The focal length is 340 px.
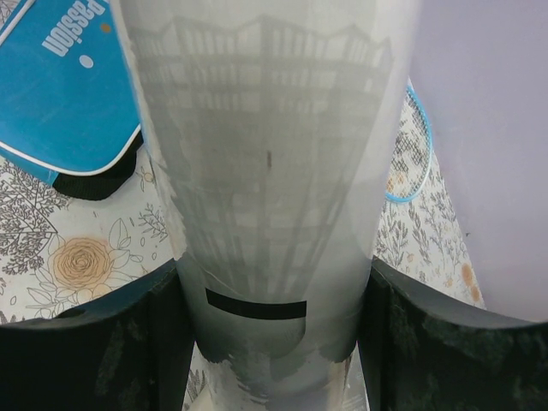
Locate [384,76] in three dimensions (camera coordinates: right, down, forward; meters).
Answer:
(0.021, -0.026, 0.066)

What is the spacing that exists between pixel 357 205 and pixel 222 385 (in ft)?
0.260

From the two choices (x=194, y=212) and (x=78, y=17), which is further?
(x=78, y=17)

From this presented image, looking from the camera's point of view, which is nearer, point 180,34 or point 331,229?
point 180,34

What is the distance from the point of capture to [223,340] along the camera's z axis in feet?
0.317

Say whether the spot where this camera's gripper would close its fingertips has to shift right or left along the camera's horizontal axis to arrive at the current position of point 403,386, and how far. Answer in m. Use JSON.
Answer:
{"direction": "right", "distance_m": 0.032}

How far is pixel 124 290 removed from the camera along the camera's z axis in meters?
0.092

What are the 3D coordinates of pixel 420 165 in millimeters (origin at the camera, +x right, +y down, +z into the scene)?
(247, -75, 576)

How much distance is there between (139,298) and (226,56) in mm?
61

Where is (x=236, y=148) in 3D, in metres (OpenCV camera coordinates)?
(-0.008, -0.012, 0.064)

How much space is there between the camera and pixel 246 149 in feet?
0.211

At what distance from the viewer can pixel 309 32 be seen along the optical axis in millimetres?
56

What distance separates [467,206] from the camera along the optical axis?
2.023 feet

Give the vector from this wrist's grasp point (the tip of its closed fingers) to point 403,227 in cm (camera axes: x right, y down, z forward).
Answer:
(19.5, 0.8, 36.3)

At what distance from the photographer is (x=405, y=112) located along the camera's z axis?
0.581m

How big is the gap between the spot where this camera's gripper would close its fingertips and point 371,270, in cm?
5.2

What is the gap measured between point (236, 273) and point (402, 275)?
0.176ft

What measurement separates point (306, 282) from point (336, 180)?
0.027m

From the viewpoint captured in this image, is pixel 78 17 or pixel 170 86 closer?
pixel 170 86

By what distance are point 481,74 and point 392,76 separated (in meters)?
0.599

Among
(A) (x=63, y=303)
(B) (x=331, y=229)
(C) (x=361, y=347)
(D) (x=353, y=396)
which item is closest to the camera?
(B) (x=331, y=229)

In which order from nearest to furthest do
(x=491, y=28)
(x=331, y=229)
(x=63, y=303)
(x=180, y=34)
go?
(x=180, y=34) < (x=331, y=229) < (x=63, y=303) < (x=491, y=28)

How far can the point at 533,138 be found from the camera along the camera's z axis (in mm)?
514

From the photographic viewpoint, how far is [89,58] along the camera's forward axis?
0.266m

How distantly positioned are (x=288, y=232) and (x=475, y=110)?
2.025 feet

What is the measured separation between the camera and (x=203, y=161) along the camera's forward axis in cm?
6.7

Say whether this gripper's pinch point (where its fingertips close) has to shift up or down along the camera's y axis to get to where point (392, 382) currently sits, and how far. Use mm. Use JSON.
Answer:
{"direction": "down", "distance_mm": 26}
